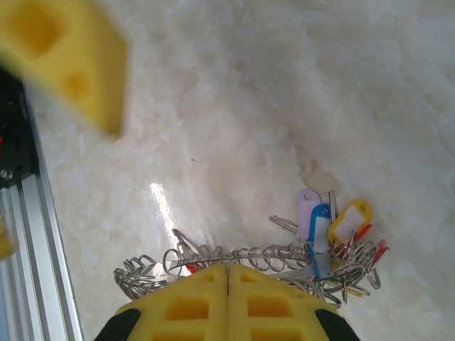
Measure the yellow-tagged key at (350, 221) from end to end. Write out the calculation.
True size ≈ 4.6 cm
Endpoints: (330, 242), (368, 204)
Size in pixels = √((368 − 330)² + (242 − 204)²) = 54 px
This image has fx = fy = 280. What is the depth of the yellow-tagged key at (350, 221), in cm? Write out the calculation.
Distance from the camera = focal length × true size ÷ size in pixels = 280 × 4.6 ÷ 54 = 23.9 cm
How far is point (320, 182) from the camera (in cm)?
25.0
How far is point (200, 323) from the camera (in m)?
0.060
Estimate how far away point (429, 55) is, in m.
0.248
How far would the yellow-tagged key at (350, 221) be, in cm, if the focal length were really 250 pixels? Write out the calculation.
Distance from the camera = focal length × true size ÷ size in pixels = 250 × 4.6 ÷ 54 = 21.3 cm
